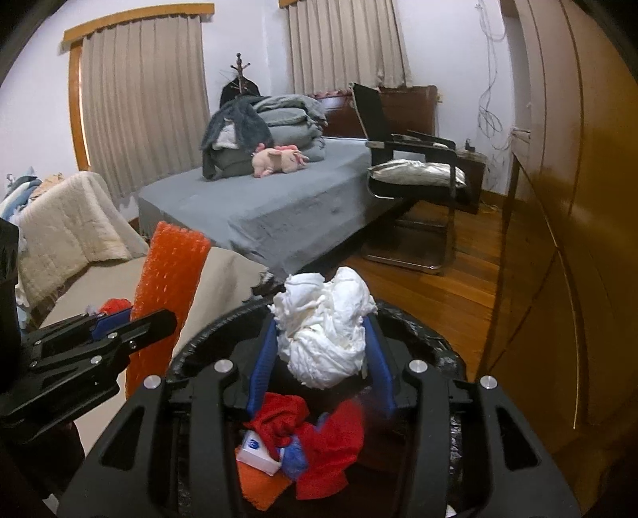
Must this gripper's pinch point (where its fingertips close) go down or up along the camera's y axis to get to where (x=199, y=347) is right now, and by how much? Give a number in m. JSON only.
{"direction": "down", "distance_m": 0.075}

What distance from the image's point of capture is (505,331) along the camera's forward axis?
547mm

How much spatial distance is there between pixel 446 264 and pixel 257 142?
4.156 ft

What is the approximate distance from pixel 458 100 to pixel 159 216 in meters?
2.466

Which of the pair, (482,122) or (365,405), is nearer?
(365,405)

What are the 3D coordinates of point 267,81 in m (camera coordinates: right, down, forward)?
(-0.724, -2.449, 2.601)

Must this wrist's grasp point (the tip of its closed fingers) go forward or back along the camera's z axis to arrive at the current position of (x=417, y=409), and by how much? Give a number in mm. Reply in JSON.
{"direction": "back", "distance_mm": 71}

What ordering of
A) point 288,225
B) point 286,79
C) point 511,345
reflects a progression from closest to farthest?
point 511,345
point 288,225
point 286,79

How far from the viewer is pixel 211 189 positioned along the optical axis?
1.163 metres

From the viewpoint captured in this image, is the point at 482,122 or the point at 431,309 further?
the point at 482,122

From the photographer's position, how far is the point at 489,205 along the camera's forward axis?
5.881ft

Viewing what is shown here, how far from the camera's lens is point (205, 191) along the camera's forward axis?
1187mm

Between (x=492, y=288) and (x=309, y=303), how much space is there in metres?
1.249

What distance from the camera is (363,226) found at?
1.316m

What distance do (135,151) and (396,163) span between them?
8.030ft

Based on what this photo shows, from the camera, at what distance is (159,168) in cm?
205.5

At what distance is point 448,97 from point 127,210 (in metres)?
3.310

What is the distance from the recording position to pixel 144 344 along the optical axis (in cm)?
10.8

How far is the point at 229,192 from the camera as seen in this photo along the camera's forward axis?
105.1cm

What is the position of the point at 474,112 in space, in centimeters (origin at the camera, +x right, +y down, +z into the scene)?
(133.3, -128.8, 150.6)

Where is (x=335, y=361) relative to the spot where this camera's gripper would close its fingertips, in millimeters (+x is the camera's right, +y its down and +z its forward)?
(5, 5, -33)

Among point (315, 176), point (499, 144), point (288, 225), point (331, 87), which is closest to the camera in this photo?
point (288, 225)

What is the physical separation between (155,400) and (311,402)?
325mm

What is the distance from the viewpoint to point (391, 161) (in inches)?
47.21

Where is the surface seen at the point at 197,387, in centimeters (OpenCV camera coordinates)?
(-3.9, 4.0, 6.3)

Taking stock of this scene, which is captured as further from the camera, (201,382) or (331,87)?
(331,87)

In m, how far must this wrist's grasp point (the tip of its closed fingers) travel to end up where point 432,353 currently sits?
0.171
